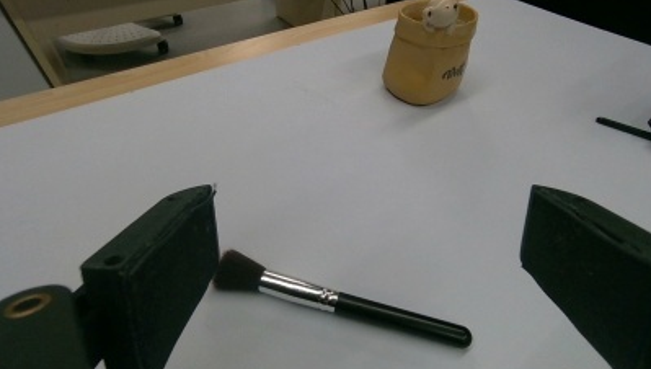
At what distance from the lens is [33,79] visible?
114.3 centimetres

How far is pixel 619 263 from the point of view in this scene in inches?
2.49

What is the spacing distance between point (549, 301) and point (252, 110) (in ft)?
0.928

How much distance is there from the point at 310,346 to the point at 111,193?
0.187 metres

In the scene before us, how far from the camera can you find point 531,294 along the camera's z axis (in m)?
0.209

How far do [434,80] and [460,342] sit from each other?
0.764 feet

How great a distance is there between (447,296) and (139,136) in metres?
0.280

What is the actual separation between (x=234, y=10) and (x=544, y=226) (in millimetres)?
2348

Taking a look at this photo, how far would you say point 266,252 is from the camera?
0.751 ft

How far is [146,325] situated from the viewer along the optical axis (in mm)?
65

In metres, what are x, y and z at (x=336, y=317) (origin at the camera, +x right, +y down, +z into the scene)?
(0.006, 0.075, 0.200)

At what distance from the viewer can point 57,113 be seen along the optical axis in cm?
33.6

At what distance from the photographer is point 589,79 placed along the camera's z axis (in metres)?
0.395

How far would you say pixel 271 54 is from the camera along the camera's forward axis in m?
0.430

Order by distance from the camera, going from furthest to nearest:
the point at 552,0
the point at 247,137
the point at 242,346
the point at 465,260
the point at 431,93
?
the point at 552,0, the point at 431,93, the point at 247,137, the point at 465,260, the point at 242,346

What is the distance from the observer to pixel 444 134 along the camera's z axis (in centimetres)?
31.9

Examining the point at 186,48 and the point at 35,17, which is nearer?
the point at 35,17

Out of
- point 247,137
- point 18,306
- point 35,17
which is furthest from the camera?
point 35,17

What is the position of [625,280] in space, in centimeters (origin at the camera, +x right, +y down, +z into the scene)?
(5.4, 1.7, 6.2)

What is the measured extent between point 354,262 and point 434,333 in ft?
0.205

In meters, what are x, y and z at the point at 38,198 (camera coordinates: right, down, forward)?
(-0.210, 0.010, 0.260)

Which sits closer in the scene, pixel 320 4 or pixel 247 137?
pixel 247 137

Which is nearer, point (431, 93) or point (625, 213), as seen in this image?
point (625, 213)
